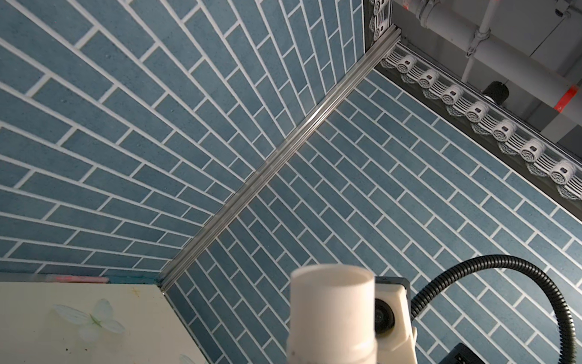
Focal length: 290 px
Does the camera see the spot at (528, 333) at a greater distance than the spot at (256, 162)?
no
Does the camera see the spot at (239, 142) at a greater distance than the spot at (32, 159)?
yes
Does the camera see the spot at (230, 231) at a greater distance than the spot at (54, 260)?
yes
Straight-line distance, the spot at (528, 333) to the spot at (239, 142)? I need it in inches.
30.3
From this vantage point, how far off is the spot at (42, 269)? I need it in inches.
22.9
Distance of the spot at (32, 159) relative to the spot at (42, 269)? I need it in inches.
9.3
